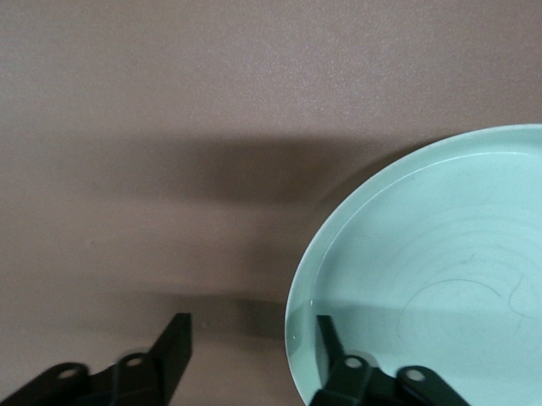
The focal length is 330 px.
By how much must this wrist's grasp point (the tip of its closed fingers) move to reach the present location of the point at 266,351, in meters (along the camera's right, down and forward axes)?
(0.006, 0.017, 0.015)

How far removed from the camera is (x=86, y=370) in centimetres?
10.8

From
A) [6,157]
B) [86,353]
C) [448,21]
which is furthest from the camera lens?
[86,353]

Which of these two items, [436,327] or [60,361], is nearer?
[436,327]

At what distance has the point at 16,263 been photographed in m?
0.178

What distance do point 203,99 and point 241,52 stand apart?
0.086 feet

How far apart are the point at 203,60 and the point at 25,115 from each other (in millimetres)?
92

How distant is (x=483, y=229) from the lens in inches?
5.87

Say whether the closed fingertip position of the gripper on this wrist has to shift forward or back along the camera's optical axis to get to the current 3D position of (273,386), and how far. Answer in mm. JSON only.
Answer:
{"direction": "forward", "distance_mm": 20}

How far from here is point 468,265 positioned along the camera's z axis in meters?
0.154

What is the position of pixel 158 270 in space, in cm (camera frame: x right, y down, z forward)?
(-6.0, 3.3, 17.1)

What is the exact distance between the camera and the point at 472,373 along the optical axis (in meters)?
0.168

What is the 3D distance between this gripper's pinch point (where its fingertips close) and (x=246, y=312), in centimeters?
1.2

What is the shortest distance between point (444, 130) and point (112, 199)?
15.9 centimetres

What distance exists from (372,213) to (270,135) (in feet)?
0.191

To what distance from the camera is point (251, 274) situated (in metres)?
0.167

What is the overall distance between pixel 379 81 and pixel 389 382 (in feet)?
0.382

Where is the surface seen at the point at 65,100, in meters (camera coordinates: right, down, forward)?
(-0.097, -0.050, 0.152)

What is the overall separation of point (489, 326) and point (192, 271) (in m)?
0.151

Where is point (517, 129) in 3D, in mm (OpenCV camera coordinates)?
(97, -31, 130)

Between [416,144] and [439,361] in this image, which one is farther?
[439,361]

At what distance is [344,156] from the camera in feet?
0.487

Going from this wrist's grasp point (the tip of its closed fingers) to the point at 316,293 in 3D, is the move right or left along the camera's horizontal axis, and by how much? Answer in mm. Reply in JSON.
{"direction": "right", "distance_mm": 31}

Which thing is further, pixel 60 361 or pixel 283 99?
pixel 60 361

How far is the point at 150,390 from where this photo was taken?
3.59 inches

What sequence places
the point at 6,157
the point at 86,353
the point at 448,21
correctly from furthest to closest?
the point at 86,353, the point at 6,157, the point at 448,21

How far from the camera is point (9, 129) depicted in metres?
0.159
